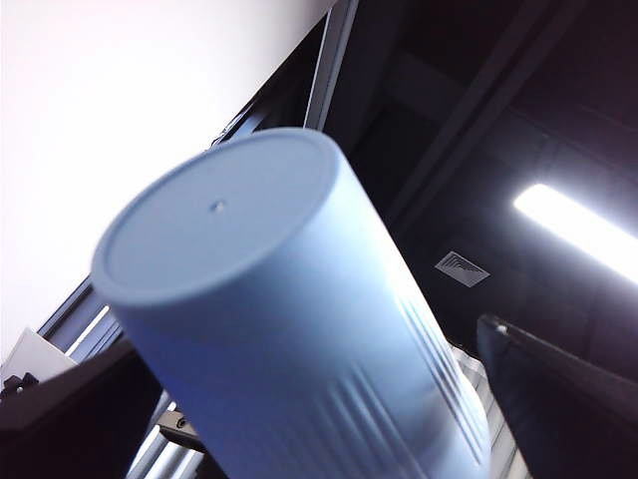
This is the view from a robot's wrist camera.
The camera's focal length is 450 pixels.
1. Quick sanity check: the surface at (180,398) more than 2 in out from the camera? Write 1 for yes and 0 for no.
1
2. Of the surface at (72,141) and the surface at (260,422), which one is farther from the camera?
the surface at (72,141)
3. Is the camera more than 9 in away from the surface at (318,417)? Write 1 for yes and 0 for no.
0
